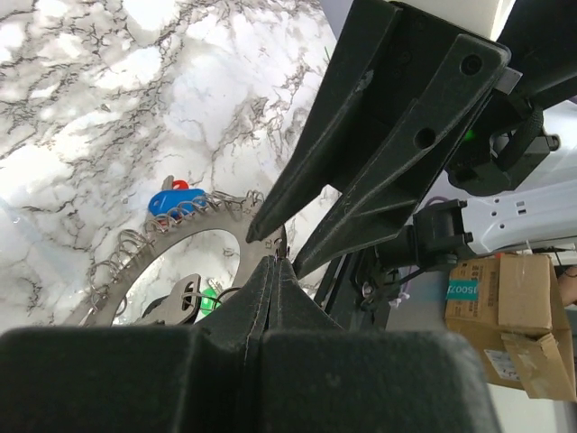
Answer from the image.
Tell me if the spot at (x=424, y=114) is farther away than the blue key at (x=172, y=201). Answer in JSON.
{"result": false}
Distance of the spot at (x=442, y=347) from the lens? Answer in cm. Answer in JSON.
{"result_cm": 3.2}
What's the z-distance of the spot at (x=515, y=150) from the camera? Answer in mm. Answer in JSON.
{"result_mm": 248}
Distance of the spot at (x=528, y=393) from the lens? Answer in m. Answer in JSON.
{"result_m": 0.784}
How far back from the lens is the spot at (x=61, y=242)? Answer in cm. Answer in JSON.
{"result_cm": 21.6}
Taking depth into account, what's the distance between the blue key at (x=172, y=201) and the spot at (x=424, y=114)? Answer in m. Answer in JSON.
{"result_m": 0.183}
